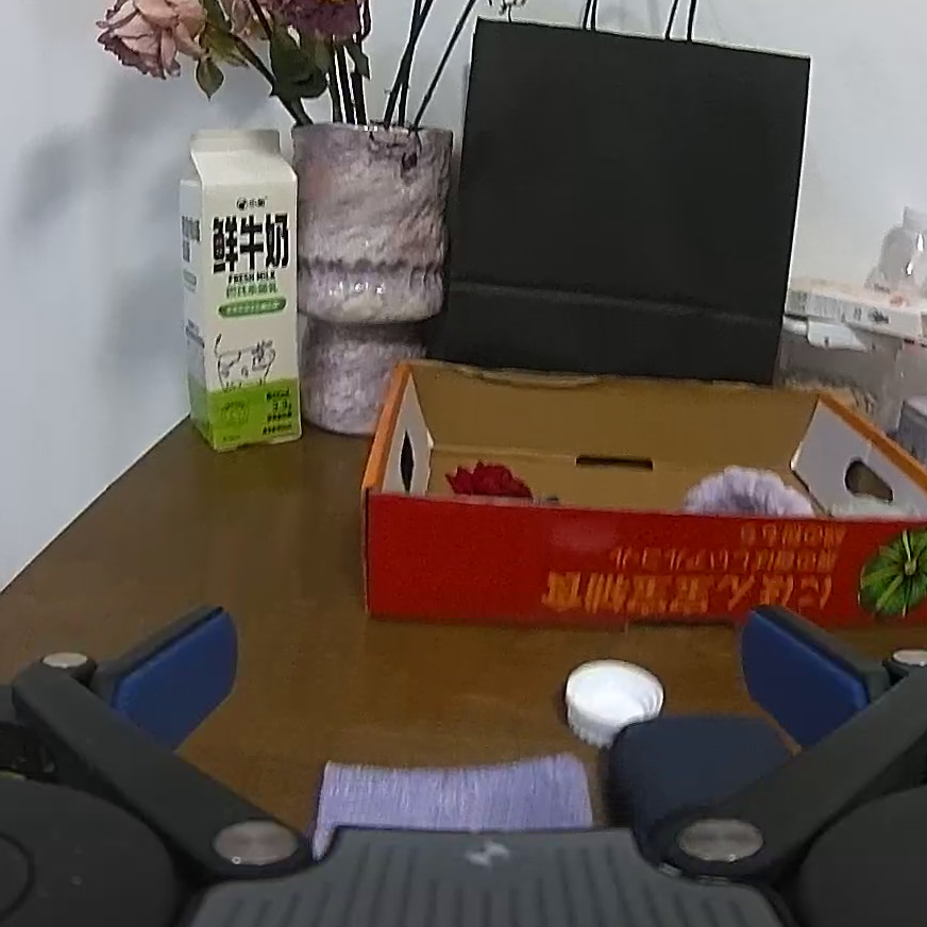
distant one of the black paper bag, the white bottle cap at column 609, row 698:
The black paper bag
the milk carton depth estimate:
51.8 cm
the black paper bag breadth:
25.1 cm
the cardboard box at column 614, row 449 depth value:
59.5 cm
